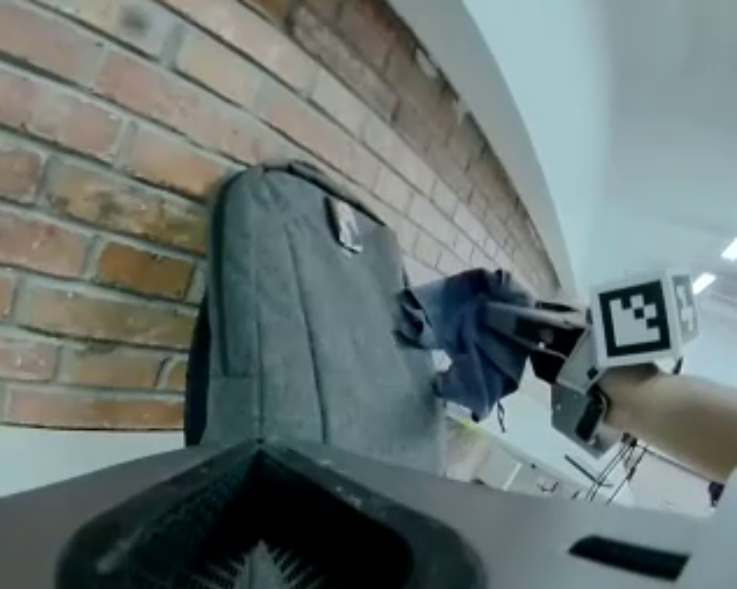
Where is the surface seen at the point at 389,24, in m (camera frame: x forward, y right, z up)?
(0.484, 0.059, 0.420)

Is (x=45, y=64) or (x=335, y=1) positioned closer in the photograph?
(x=45, y=64)

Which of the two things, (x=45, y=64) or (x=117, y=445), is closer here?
(x=45, y=64)

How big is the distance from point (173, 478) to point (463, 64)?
2.124ft

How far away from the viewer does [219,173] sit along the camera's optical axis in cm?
34.5

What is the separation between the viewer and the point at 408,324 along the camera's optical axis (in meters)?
0.384

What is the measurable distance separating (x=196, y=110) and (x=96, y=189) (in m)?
0.134

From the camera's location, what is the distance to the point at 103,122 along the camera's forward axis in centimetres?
23.3

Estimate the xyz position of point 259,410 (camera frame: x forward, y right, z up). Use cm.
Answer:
(20.8, -6.5, -7.5)

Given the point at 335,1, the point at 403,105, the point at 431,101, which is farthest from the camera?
the point at 431,101

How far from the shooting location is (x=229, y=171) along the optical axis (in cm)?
35.3

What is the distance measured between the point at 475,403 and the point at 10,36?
1.859ft

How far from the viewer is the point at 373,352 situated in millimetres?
304

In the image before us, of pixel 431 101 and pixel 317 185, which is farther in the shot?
pixel 431 101

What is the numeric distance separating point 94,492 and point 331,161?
47.4 centimetres

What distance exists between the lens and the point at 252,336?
0.225m

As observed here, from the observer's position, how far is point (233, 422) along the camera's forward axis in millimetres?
214

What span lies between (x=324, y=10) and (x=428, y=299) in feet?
1.282

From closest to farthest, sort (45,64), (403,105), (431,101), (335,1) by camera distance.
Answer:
(45,64) < (335,1) < (403,105) < (431,101)

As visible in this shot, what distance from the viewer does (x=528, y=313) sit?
1.123ft

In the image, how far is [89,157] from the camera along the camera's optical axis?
23.2 cm

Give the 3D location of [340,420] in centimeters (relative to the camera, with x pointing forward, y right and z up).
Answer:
(23.3, -1.6, -8.4)

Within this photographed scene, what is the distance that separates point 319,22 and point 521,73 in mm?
369
